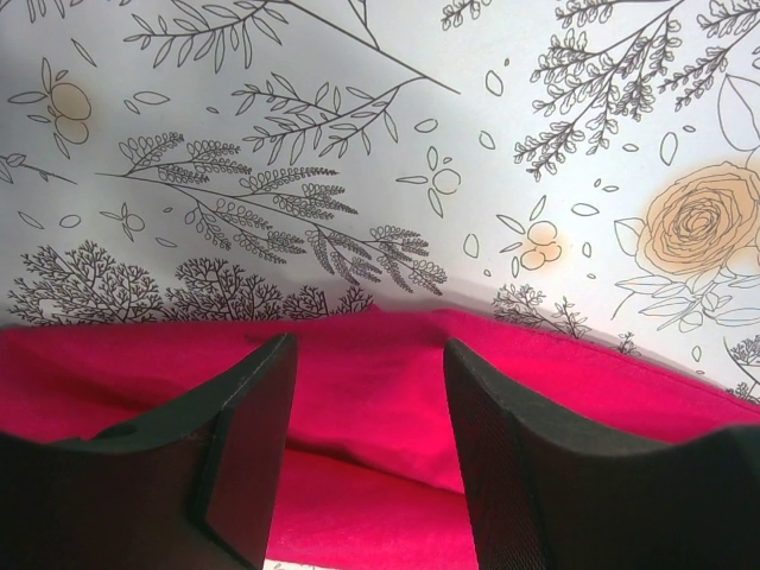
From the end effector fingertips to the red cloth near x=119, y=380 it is 91 millimeters.
